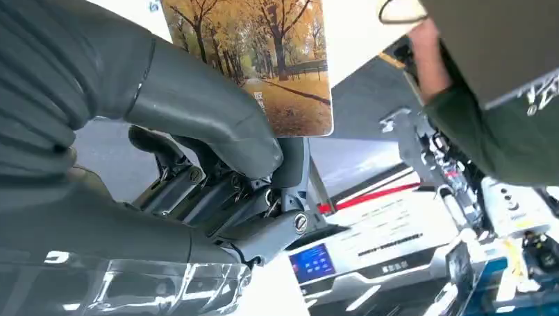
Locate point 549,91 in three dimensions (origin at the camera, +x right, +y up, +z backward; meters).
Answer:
(0.482, 0.119, -0.524)

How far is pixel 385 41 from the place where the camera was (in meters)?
0.548

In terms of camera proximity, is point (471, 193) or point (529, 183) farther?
point (471, 193)

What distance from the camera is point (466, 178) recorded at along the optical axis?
1.847 meters

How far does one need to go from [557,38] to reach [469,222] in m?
1.951

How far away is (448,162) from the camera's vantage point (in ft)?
6.386

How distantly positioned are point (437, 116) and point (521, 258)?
1.523 meters

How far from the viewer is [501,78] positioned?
22.9 centimetres

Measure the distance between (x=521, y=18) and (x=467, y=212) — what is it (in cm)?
194.7

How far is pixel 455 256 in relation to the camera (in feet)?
14.677

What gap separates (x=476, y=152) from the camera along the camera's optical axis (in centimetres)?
67.1

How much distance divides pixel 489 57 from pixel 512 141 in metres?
0.474

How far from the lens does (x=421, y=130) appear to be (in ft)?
6.875

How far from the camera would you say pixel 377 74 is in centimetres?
237.6

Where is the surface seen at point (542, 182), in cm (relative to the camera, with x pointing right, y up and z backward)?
(54.9, -5.1, -60.9)

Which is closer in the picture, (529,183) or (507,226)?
(529,183)

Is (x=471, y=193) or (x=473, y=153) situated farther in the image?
(x=471, y=193)
